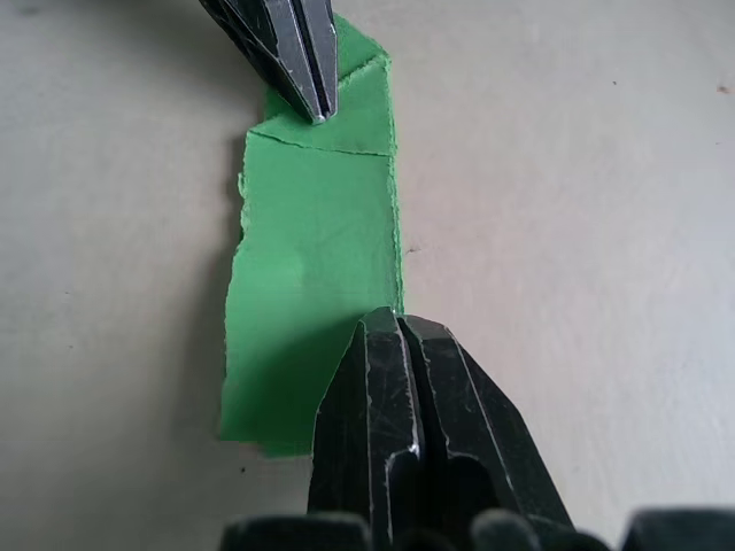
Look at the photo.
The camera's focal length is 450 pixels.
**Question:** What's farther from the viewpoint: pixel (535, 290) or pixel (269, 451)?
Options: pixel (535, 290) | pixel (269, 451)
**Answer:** pixel (535, 290)

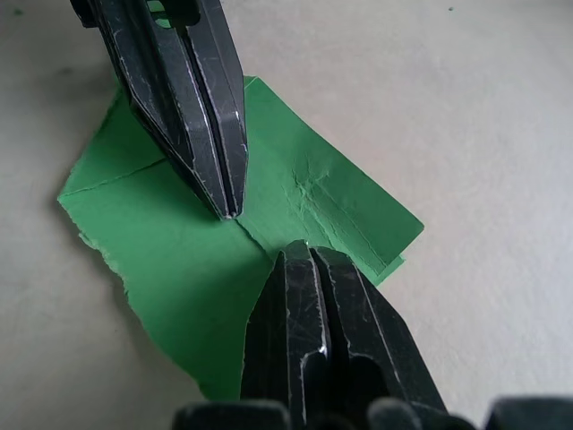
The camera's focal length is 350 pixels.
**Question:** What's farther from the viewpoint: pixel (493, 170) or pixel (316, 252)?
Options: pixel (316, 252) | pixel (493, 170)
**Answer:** pixel (493, 170)

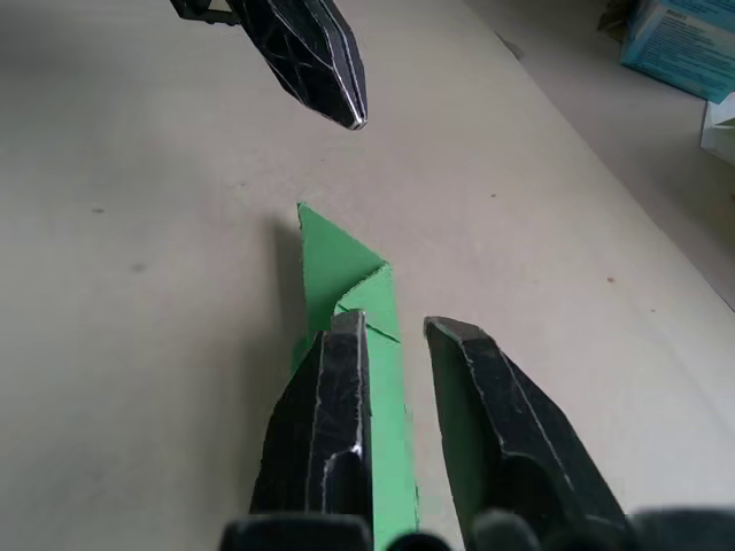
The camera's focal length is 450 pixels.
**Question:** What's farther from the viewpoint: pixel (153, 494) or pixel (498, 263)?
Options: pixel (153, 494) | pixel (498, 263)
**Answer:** pixel (498, 263)

